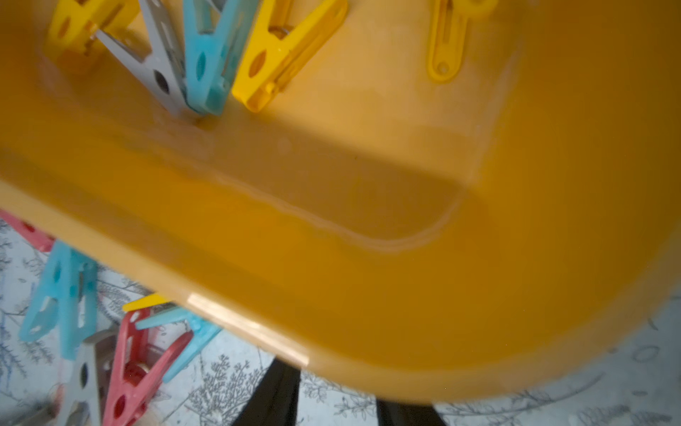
Q1. Scanning the photo from top to bottom, which of the grey clothespin near (88, 385) or the yellow clothespin near (280, 49) would you reach last?
A1. the grey clothespin

Q2. If a tool sweeps the grey clothespin near (88, 385) leftward in the camera image, does the grey clothespin near (88, 385) get closer to the teal clothespin near (204, 329)?
A2. no

Q3. If the camera had to face the grey clothespin near (88, 385) squarely, which way would it rotate, left or right?
A3. left

Q4. Reading the image from its top edge downward, does the grey clothespin near (88, 385) come before the yellow clothespin near (280, 49)?
A4. no

